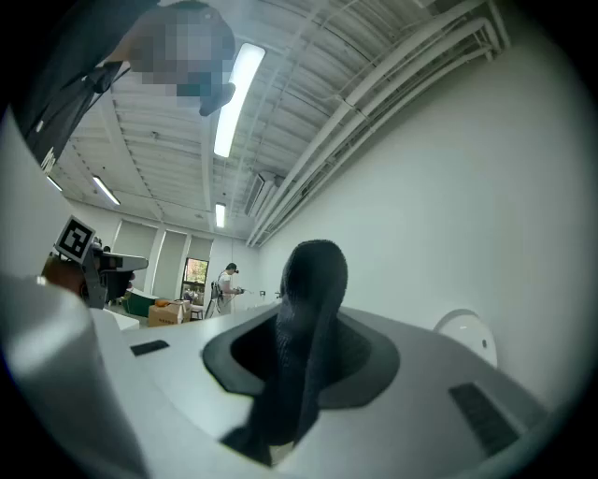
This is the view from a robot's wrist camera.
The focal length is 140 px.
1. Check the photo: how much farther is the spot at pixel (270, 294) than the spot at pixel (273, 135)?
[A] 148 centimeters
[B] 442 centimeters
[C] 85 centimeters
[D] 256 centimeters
[A] 148 centimeters
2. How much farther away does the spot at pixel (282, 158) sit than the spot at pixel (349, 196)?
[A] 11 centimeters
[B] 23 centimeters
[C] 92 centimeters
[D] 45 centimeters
[D] 45 centimeters
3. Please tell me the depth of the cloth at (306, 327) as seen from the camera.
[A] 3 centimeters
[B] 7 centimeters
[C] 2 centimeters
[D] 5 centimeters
[B] 7 centimeters
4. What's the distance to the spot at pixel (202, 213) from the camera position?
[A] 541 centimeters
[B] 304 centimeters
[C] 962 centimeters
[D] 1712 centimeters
[B] 304 centimeters
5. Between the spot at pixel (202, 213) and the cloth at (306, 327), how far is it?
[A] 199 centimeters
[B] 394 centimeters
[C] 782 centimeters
[B] 394 centimeters
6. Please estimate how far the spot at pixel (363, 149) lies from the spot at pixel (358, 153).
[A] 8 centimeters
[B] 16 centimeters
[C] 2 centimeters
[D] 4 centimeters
[A] 8 centimeters
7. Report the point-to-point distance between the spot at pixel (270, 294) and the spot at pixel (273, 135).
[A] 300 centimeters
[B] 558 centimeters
[A] 300 centimeters
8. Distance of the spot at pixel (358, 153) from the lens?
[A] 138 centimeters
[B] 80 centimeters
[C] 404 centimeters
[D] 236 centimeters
[A] 138 centimeters
